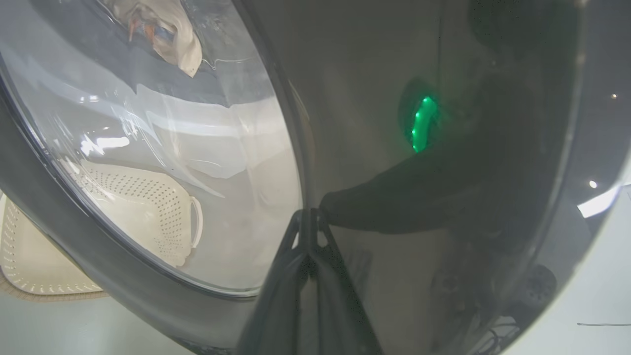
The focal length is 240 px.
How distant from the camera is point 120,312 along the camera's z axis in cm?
46.1

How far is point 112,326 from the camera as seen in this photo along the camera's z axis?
17.42 inches

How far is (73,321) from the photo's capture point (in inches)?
15.99

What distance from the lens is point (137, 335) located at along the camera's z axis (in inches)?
18.23
